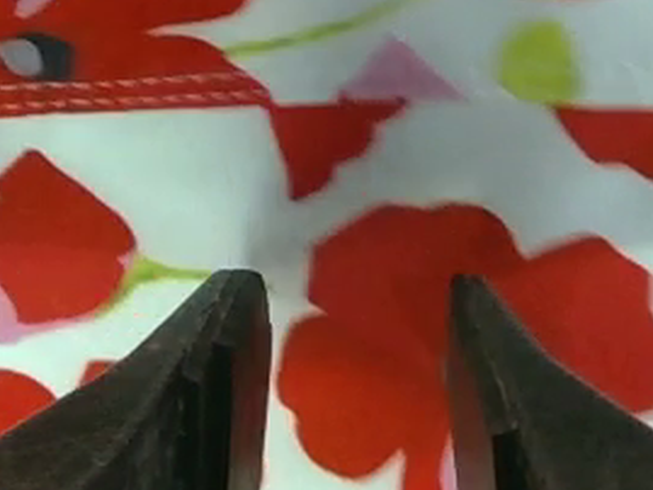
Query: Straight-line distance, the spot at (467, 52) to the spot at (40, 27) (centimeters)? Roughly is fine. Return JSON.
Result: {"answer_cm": 5}
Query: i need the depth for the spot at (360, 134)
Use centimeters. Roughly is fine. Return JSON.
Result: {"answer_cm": 14}
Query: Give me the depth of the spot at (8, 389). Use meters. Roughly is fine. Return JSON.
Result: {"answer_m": 0.18}
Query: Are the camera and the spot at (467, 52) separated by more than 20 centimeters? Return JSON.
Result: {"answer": false}
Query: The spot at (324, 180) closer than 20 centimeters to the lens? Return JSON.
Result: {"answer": true}
